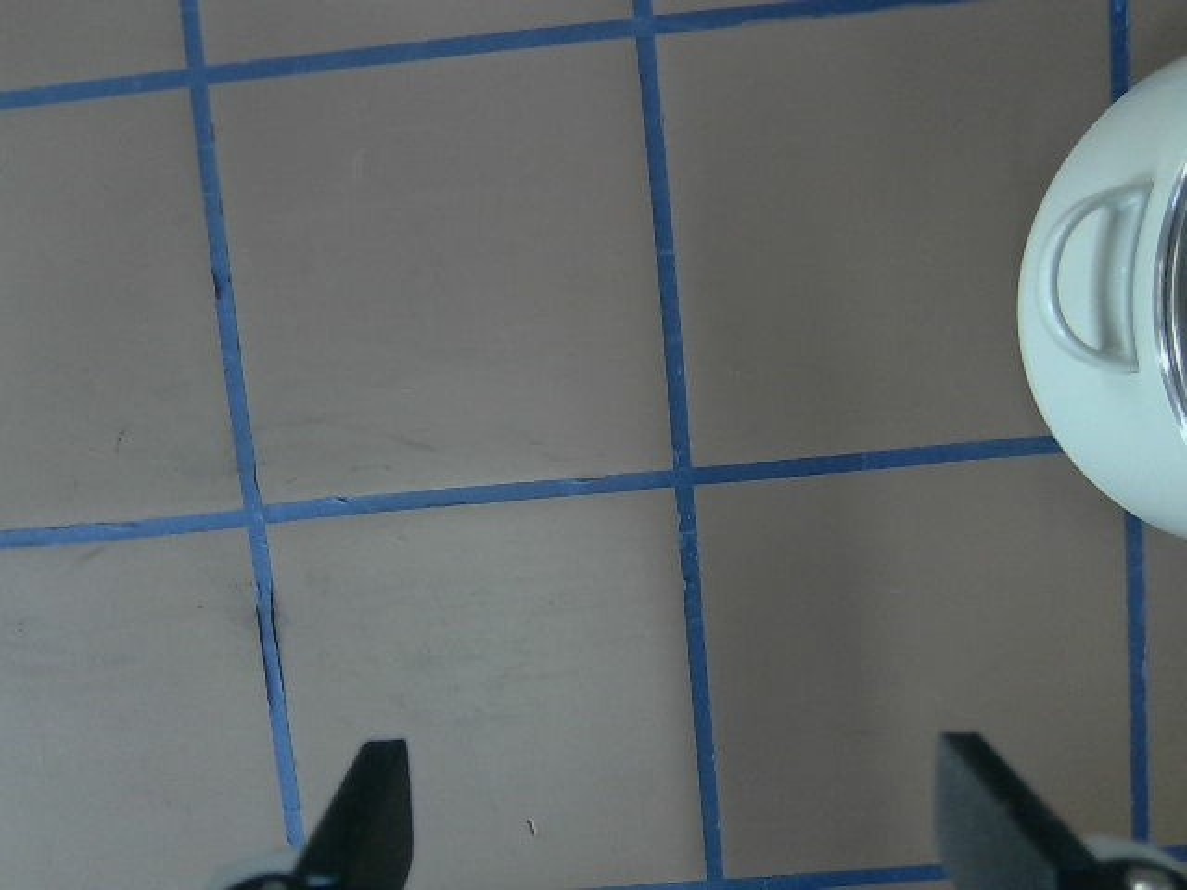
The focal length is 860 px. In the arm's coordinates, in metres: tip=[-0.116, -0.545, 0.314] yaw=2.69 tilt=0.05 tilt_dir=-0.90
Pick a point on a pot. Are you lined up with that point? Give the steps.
Pot: at (1102, 286)
Where the gripper would land: (647, 504)
Gap right in the image ≈ 0.182 m
Gap up in the image ≈ 0.106 m
Image right, in the arm's axes = (cos(yaw), sin(yaw)) = (cos(2.69), sin(2.69)) = (-0.900, 0.436)
Image up, in the arm's axes = (-sin(yaw), cos(yaw)) = (-0.436, -0.900)
Move = gap right · image right + gap up · image up = 0.182 · (-0.900, 0.436) + 0.106 · (-0.436, -0.900) = (-0.210, -0.016) m
Goal = tip + move = (-0.116, -0.545) + (-0.210, -0.016) = (-0.326, -0.561) m
Distance to move = √((-0.210)² + (-0.016)²) = 0.211 m
Lined up (within 0.02 m)? 0.211 ≥ 0.02, so no
